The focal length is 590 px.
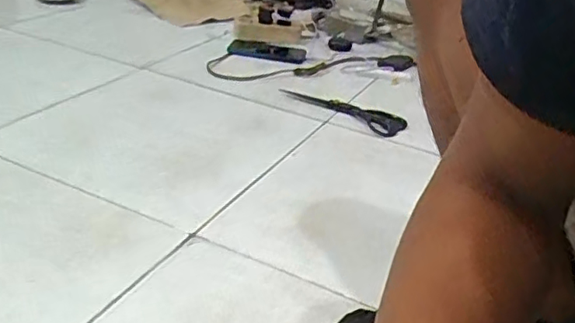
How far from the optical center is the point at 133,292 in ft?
1.970

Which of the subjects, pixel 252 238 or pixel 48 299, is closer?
pixel 48 299

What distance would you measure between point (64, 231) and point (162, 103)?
0.370m

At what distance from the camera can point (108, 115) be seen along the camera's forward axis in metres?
0.959

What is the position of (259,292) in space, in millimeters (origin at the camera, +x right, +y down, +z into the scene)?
(-30, 139, 623)

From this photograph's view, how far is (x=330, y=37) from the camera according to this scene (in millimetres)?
1403

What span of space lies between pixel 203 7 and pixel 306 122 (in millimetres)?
784

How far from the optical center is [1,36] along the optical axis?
1.178 metres

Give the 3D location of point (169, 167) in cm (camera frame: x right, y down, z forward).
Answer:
(-17.4, 0.9, 86.8)

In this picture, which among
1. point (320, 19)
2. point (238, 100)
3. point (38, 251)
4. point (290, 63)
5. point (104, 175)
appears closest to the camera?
point (38, 251)

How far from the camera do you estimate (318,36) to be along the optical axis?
4.568 feet

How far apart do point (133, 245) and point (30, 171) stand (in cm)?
20.7

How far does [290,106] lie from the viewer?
3.450ft

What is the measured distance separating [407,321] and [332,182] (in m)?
0.517

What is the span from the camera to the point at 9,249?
2.105 ft

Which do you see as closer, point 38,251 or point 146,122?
point 38,251

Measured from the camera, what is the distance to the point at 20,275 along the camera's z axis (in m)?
0.622

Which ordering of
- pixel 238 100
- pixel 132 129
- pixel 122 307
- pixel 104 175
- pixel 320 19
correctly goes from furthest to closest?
1. pixel 320 19
2. pixel 238 100
3. pixel 132 129
4. pixel 104 175
5. pixel 122 307

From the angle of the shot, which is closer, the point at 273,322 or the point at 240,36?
the point at 273,322

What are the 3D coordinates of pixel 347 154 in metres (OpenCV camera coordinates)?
(0.093, -0.010, 0.908)

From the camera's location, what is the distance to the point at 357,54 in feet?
4.393

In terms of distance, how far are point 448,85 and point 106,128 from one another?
62.3 cm

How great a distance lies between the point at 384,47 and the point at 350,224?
74.6 centimetres
